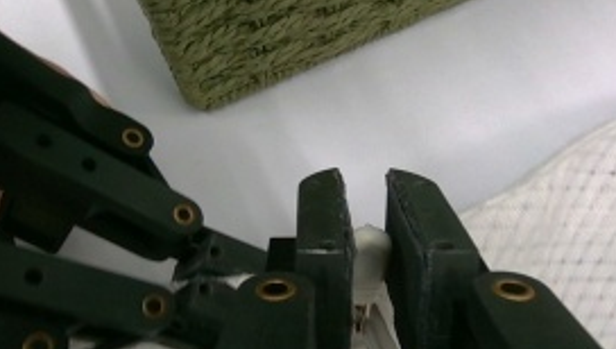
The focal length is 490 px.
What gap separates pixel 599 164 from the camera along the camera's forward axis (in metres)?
0.18

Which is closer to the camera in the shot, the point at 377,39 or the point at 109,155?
the point at 109,155

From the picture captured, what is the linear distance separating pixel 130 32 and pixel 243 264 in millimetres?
152

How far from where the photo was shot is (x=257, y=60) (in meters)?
0.18

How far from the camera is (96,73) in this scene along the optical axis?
0.21 m

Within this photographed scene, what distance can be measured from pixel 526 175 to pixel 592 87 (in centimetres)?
5.1

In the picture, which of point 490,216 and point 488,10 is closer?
point 490,216

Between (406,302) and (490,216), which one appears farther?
(490,216)

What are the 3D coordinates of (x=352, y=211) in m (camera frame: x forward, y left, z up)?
(0.183, -0.017, -0.014)

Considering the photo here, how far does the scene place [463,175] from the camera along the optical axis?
0.19 m

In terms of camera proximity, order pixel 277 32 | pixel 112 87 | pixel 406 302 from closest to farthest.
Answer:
pixel 406 302 < pixel 277 32 < pixel 112 87

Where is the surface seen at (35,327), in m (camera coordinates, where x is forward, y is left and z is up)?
(0.075, 0.042, -0.023)

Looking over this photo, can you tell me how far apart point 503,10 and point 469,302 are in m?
0.17

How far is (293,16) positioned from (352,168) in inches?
2.35

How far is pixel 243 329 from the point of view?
0.238 ft

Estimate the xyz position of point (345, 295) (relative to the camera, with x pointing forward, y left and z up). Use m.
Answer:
(0.087, -0.007, -0.022)

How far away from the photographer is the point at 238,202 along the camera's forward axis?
0.607 feet

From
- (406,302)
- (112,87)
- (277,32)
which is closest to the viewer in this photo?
(406,302)

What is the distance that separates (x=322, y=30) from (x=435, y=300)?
126 mm

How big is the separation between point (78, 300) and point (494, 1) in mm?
206

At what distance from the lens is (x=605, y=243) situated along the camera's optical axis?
0.563ft

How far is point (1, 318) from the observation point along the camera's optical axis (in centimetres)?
7.3

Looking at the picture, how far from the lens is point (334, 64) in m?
0.21
